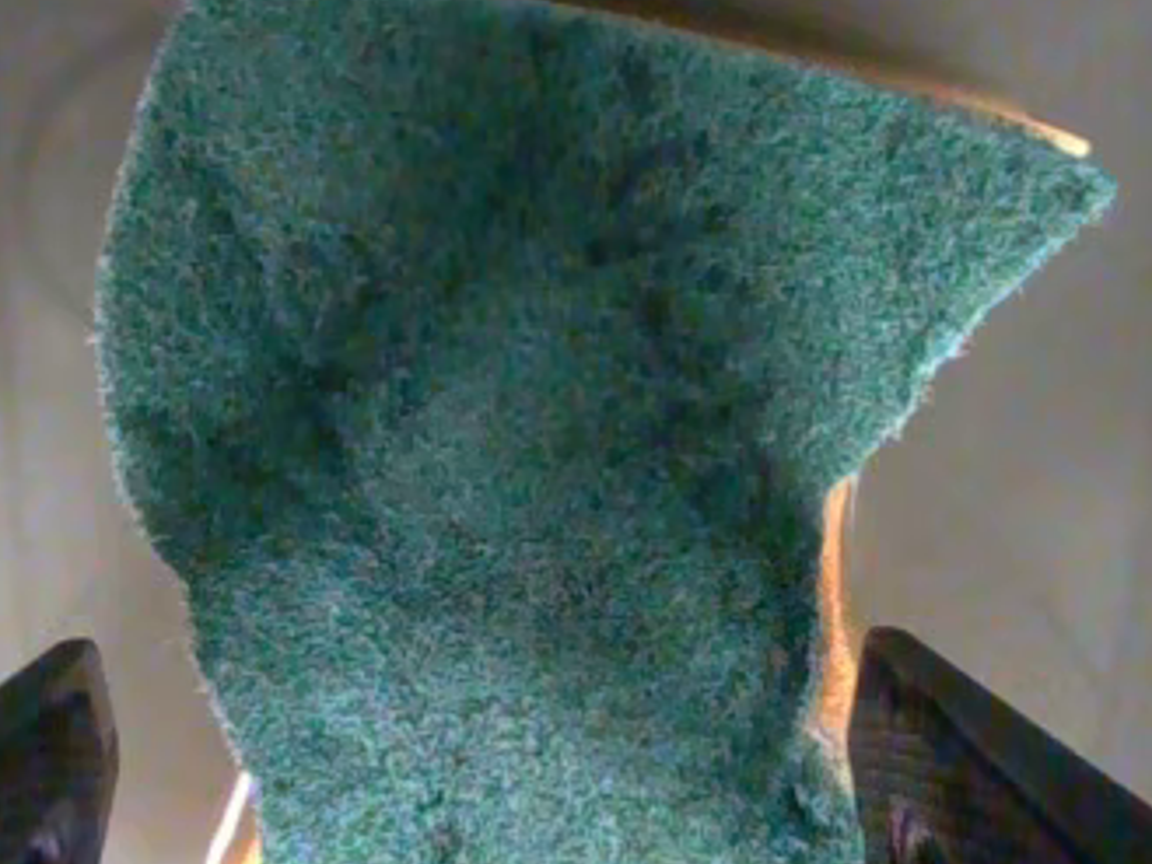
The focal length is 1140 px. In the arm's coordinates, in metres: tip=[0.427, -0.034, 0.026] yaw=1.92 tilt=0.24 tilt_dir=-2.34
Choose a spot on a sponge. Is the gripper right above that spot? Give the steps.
Sponge: at (551, 271)
Going straight down, the gripper lands at: (478, 697)
Gap right in the image ≈ 0.005 m
Gap up in the image ≈ 0.038 m
Image right, in the arm's axes = (cos(yaw), sin(yaw)) = (cos(1.92), sin(1.92)) = (-0.342, 0.940)
Image up, in the arm's axes = (-sin(yaw), cos(yaw)) = (-0.940, -0.342)
Move = gap right * image right + gap up * image up = 0.005 * (-0.342, 0.940) + 0.038 * (-0.940, -0.342) = (-0.037, -0.008) m
Target = tip + move = (0.427, -0.034) + (-0.037, -0.008) = (0.390, -0.042) m
Distance to move = sqrt((-0.037)^2 + (-0.008)^2) = 0.038 m
Lined up (within 0.02 m)? 0.038 >= 0.02, so no
